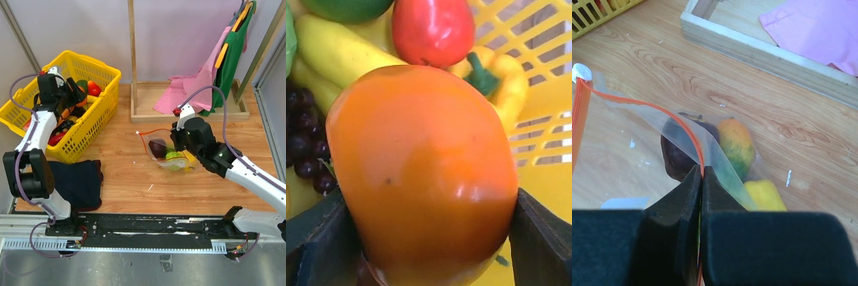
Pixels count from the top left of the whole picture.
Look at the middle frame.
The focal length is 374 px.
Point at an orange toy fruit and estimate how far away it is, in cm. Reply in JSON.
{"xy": [423, 174], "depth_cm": 10.1}
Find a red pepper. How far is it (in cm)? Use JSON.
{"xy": [431, 7], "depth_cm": 23.3}
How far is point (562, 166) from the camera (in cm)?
24.5
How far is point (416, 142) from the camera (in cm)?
10.1
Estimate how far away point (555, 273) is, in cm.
8.4
